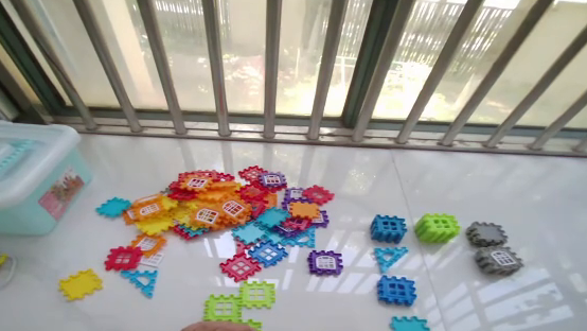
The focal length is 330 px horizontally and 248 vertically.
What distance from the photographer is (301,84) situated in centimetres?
745.7

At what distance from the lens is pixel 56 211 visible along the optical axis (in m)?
0.521

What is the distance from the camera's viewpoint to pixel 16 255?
0.458 metres

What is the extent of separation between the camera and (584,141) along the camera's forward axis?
821mm

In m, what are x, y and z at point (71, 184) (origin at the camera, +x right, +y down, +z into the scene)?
(-0.390, 0.044, 0.566)

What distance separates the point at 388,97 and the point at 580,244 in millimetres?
3505

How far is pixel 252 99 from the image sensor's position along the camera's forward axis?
14.307ft

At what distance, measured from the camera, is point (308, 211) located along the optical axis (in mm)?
565

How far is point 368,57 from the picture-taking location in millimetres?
719

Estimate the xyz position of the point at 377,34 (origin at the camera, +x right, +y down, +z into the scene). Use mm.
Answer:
(142, -280, 689)

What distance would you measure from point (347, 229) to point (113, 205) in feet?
2.593

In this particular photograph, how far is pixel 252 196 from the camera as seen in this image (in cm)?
59.4

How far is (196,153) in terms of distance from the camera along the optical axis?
0.805 meters

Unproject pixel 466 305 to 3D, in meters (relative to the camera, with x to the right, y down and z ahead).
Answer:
(0.607, 0.633, 1.047)
